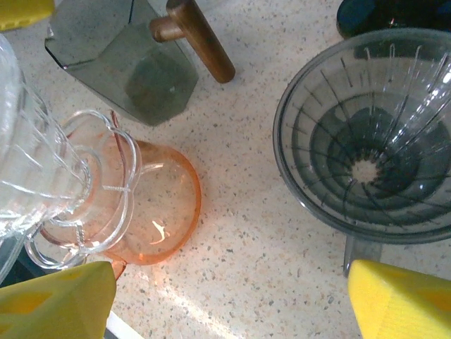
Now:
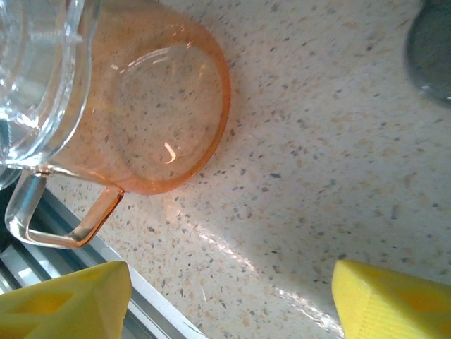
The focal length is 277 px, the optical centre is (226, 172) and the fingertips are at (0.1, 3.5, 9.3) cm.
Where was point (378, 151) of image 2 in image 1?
[288, 236]
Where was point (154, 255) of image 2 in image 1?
[144, 311]
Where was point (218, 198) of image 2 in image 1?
[192, 266]
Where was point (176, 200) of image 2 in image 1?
[162, 268]
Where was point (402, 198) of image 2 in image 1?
[301, 264]
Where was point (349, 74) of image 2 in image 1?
[270, 189]
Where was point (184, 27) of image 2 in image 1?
[170, 150]
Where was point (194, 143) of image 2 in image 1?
[176, 228]
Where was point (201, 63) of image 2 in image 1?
[181, 174]
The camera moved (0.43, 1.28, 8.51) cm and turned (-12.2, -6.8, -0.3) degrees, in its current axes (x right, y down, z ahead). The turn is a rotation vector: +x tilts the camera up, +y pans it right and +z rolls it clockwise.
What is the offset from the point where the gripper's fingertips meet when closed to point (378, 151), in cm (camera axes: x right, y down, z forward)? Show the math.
Match in image 1: (288, 236)
Lens distortion: small
Without the rotation = (288, 236) rotated by (12.2, 6.8, 0.3) degrees = (321, 177)
Parallax in x = 321 - 378 = -57 px
Pixels from centre = 321 - 226 = 95 px
Depth = (focal length * move right - pixels from centre * move ahead) / parallax = (277 * 0.43 - 95 * 8.51) / (-57) = (119.11 - 808.45) / (-57) = -689.34 / (-57) = 12.1 cm
Right of the camera = (x - centre x) * depth / focal length = (378 - 226) * 12.1 / 277 = 6.6 cm
Down from the camera = (y - centre y) * depth / focal length = (151 - 172) * 12.1 / 277 = -0.9 cm
From the fingertips = (right, down, depth) - fingertips = (6.6, -0.9, 12.1) - (0.1, 3.5, 9.3) = (6.5, -4.4, 2.8) cm
Between the fingers? no
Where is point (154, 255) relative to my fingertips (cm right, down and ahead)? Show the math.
Match in image 1: (144, 311)
Lens distortion: small
Without the rotation = (144, 311) rotated by (12.2, 6.8, 0.3) degrees = (183, 240)
Parallax in x = 183 - 154 = 29 px
Pixels from centre = 183 - 226 = -43 px
Depth = (focal length * move right - pixels from centre * move ahead) / parallax = (277 * 0.43 - (-43) * 8.51) / 29 = (119.11 - (-365.93)) / 29 = 485.04 / 29 = 16.7 cm
Right of the camera = (x - centre x) * depth / focal length = (154 - 226) * 16.7 / 277 = -4.3 cm
Down from the camera = (y - centre y) * depth / focal length = (255 - 172) * 16.7 / 277 = 5.0 cm
From the fingertips = (right, down, depth) - fingertips = (-4.3, 5.0, 16.7) - (0.1, 3.5, 9.3) = (-4.4, 1.5, 7.4) cm
Between the fingers? no
